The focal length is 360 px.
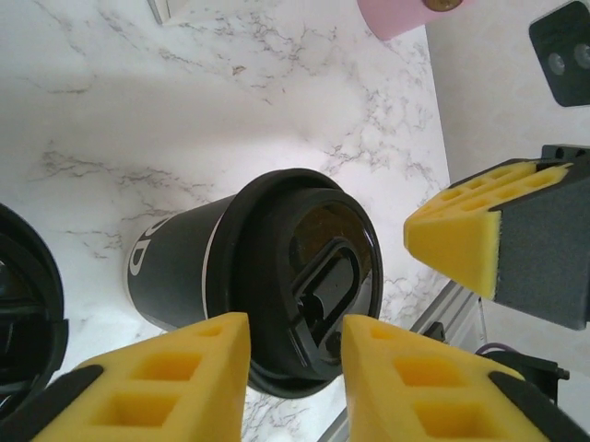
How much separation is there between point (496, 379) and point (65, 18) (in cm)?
23.3

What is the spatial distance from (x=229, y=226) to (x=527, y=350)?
739 mm

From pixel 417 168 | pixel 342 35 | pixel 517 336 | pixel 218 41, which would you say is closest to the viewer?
pixel 218 41

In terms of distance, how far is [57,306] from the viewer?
0.360ft

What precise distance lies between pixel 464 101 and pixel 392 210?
12.11 inches

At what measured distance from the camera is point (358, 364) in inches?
2.89

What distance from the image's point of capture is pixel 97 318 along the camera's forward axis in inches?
7.27

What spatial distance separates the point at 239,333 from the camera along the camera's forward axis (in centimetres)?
8.0

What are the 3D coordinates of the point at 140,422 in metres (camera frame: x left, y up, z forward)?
(0.026, -0.034, 0.060)

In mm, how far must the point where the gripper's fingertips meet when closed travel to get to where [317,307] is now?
31

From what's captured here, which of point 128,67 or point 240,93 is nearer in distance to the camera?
point 128,67

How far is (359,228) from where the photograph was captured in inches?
5.79

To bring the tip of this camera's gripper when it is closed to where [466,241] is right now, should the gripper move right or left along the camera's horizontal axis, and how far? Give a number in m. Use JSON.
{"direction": "right", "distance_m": 0.064}

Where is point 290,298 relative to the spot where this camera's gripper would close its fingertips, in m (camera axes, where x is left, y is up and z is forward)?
(0.002, 0.005, 0.015)

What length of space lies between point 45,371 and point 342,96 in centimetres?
33.7

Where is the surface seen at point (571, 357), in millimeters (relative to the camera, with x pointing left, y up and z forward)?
(-473, -236, 610)

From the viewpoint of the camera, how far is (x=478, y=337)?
2.161 feet

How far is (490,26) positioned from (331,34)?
0.352 m

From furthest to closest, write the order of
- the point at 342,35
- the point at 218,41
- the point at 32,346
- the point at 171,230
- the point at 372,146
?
1. the point at 372,146
2. the point at 342,35
3. the point at 218,41
4. the point at 171,230
5. the point at 32,346

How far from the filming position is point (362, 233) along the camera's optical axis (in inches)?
5.84

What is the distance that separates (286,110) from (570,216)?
22.6 centimetres

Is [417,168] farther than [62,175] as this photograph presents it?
Yes

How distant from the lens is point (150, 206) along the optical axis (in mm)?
210

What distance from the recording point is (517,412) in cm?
5.3

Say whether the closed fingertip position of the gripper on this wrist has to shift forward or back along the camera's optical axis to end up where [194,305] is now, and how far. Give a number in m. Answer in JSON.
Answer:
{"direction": "forward", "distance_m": 0.030}

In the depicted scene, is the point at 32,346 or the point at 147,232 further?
the point at 147,232

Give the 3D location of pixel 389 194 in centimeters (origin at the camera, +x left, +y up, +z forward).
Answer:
(-11.4, 3.0, 43.2)
